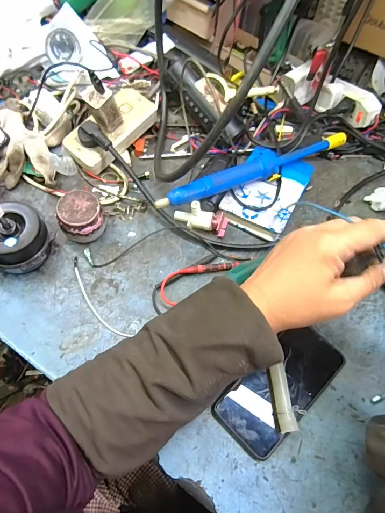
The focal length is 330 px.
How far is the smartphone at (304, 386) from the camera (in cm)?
39.0
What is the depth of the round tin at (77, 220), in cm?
45.5
